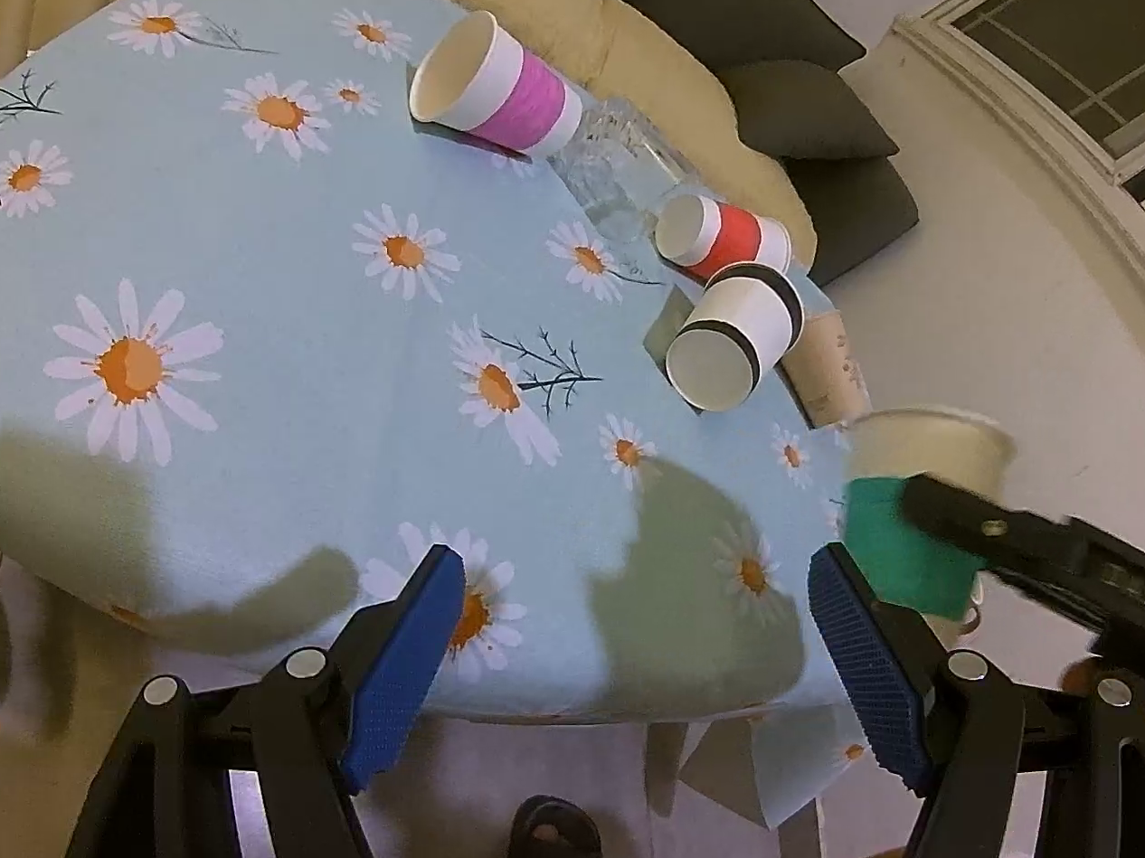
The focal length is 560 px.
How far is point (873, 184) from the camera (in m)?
1.002
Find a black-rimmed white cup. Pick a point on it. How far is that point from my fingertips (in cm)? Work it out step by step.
Where the fingertips would meet: at (640, 554), depth: about 13.1 cm
Black-rimmed white cup: at (745, 320), depth: about 31.6 cm
Forward = object depth - fingertip depth = 31.6 - 13.1 = 18.5 cm
Right of the fingertips: about 6.0 cm
Down from the fingertips: about -8.6 cm
Total distance = sqrt(forward^2 + right^2 + down^2) = sqrt(18.5^2 + 6.0^2 + (-8.6)^2) = 21.3 cm
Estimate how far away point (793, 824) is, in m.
0.742
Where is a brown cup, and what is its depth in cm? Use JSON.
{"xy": [826, 377], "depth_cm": 43.9}
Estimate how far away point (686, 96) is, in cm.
87.0
